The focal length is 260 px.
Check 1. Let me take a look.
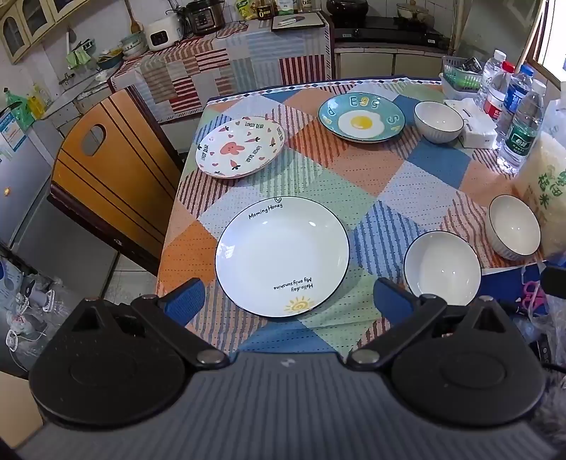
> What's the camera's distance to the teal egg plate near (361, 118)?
56.8 cm
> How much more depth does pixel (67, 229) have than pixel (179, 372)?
113.9 cm
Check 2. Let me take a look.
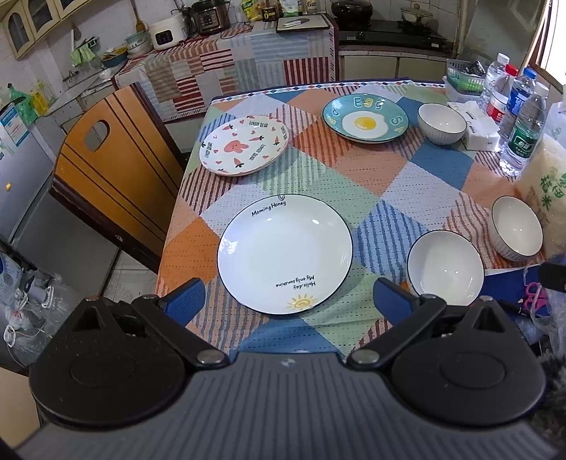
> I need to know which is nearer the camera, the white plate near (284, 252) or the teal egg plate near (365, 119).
The white plate
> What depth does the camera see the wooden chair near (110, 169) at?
53.3 cm
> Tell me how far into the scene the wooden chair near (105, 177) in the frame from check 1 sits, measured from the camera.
52.8 cm
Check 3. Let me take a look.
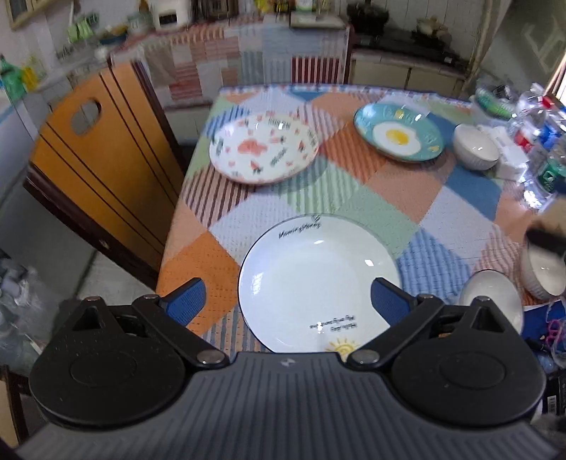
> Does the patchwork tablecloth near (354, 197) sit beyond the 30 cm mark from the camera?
Yes
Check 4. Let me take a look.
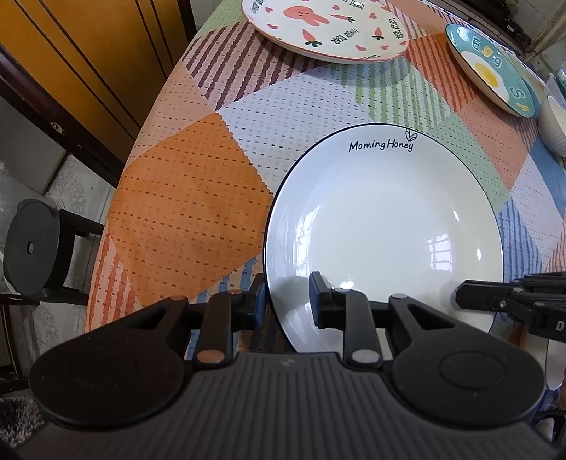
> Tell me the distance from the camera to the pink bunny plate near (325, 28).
25.1 cm
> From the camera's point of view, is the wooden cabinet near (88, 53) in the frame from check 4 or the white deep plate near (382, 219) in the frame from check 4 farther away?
The wooden cabinet
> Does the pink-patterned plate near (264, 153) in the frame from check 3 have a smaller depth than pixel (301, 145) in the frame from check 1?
Yes
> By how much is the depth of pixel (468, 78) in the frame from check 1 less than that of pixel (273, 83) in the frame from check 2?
87.7 cm
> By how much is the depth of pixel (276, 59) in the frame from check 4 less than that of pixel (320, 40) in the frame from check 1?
91.1 cm
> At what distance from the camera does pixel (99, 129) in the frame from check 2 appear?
52.7 cm
